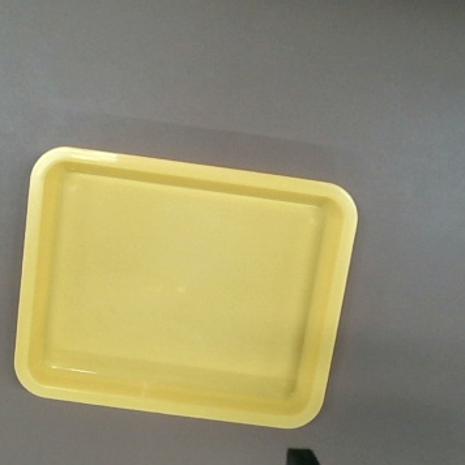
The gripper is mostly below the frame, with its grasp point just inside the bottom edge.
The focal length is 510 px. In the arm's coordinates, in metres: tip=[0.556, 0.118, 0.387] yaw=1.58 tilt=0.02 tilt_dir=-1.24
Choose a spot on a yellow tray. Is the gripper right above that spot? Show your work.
Yellow tray: pixel (183, 284)
Where the gripper would land: (170, 287)
Offset right in the picture ≈ 0.014 m
Offset up in the picture ≈ 0.004 m
Picture right, in the arm's axes = (cos(yaw), sin(yaw)) = (cos(1.58), sin(1.58)) = (-0.009, 1.000)
Picture up, in the arm's axes = (-sin(yaw), cos(yaw)) = (-1.000, -0.009)
Move = offset right × picture right + offset up × picture up = 0.014 × (-0.009, 1.000) + 0.004 × (-1.000, -0.009) = (-0.004, 0.014) m
New position = tip + move = (0.556, 0.118) + (-0.004, 0.014) = (0.552, 0.132) m
Length of the move = √((-0.004)² + 0.014²) = 0.015 m
Lined up (within 0.02 m)? 0.015 < 0.02, so yes
